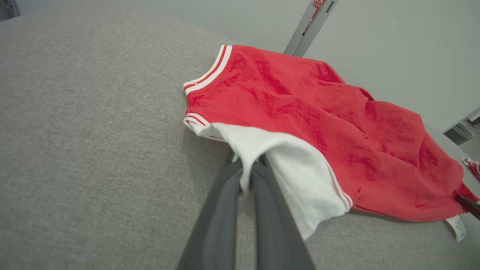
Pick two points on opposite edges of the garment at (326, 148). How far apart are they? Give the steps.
Real span ≈ 31.4 cm
Opposite edges: (216, 60), (417, 221)
Span in the image = √((417 - 216)² + (221 - 60)²) = 258 px
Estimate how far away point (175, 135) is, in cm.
16.8
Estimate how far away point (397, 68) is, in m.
0.716
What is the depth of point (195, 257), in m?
0.049
